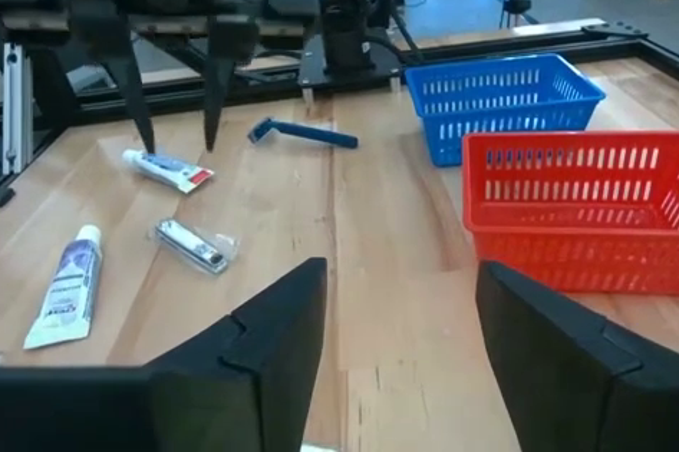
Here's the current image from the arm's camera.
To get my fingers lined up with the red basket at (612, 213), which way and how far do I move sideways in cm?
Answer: right 16.6
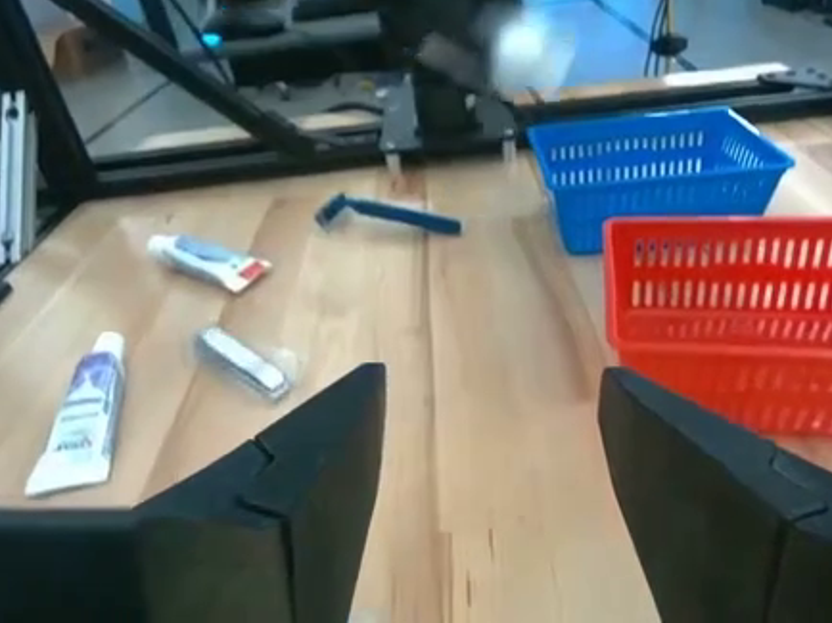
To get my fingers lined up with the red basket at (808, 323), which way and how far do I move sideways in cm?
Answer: right 18.4
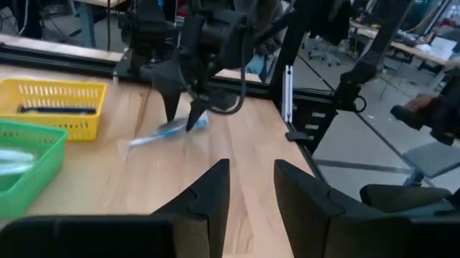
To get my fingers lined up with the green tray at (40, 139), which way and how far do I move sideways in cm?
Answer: left 27.4
